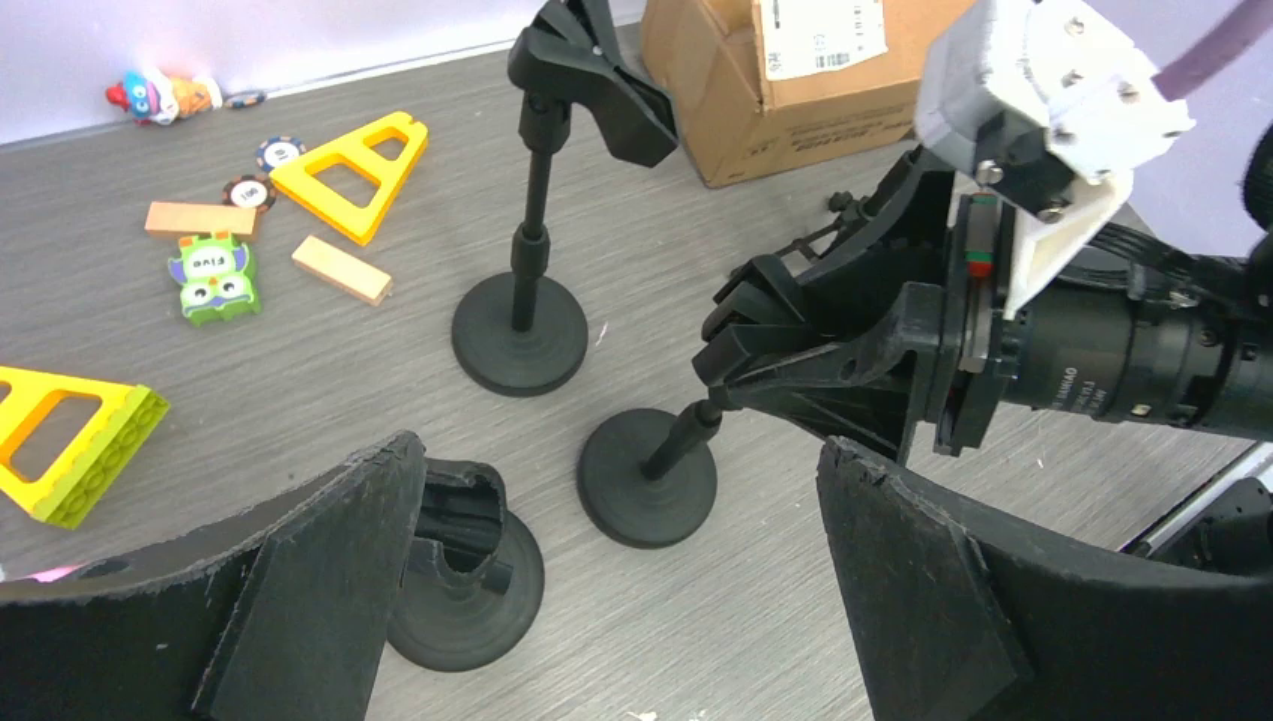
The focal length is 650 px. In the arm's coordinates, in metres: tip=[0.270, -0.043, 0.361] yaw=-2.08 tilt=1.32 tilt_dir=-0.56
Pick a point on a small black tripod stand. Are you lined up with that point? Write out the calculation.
Small black tripod stand: pixel (518, 326)
Spot straight below the gripper: (538, 594)
Offset right in the picture ≈ -0.028 m
Offset up in the picture ≈ 0.196 m
Picture right, in the arm's axes = (cos(yaw), sin(yaw)) = (cos(-2.08), sin(-2.08)) = (-0.487, -0.873)
Picture up, in the arm's axes = (-sin(yaw), cos(yaw)) = (0.873, -0.487)
Move = offset right * picture right + offset up * picture up = -0.028 * (-0.487, -0.873) + 0.196 * (0.873, -0.487) = (0.185, -0.071) m
Goal = tip + move = (0.270, -0.043) + (0.185, -0.071) = (0.455, -0.114) m
Distance to move = sqrt(0.185^2 + (-0.071)^2) = 0.198 m
Lined up (within 0.02 m)? 0.198 >= 0.02, so no
